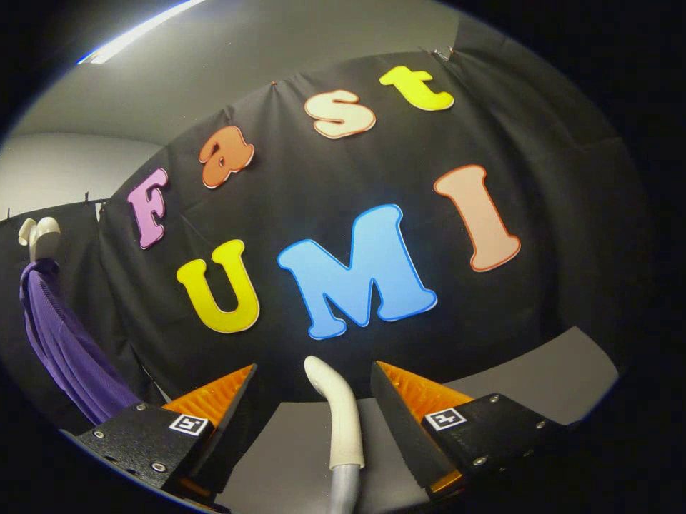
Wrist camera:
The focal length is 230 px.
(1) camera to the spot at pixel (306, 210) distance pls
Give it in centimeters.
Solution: 61.1
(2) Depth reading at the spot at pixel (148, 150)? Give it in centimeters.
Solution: 174.8
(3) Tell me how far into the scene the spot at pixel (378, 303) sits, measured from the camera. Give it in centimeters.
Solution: 57.2
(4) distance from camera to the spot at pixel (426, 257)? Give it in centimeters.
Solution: 54.1
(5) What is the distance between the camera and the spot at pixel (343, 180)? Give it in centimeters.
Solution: 58.4
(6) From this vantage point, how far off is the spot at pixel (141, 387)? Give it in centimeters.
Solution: 54.6
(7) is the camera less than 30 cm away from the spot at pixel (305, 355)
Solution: nope
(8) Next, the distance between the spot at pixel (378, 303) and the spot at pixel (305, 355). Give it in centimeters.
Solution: 27.7
